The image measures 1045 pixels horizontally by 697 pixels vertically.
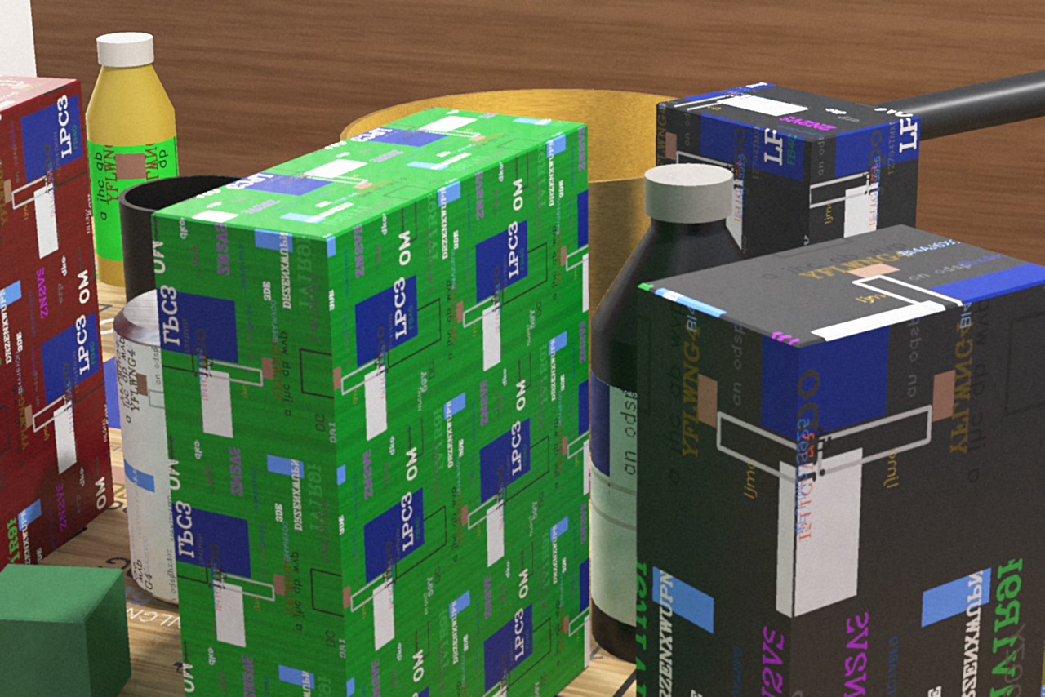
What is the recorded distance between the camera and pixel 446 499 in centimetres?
65.7

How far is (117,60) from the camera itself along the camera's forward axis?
1174 millimetres

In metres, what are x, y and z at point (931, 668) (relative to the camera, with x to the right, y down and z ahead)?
(0.115, 0.090, 0.609)

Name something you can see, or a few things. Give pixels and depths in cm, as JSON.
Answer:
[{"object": "bottle", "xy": [126, 138], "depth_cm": 117.8}]

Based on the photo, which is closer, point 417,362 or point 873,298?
point 873,298

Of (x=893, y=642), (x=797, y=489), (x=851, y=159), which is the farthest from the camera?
(x=851, y=159)

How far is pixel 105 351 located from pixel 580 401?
439mm

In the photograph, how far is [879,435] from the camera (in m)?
0.571

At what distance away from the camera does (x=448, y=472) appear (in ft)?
2.151

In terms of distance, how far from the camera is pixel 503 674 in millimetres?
708

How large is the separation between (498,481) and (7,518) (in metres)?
0.239

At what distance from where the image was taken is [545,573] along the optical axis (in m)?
0.725

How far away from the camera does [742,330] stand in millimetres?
562

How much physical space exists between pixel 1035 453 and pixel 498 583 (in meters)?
0.180

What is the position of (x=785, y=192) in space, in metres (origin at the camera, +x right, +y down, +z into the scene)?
(0.100, -0.059, 0.822)

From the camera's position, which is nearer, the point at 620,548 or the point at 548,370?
the point at 548,370

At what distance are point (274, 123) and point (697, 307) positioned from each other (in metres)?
0.970

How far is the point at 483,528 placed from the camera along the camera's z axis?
2.234ft
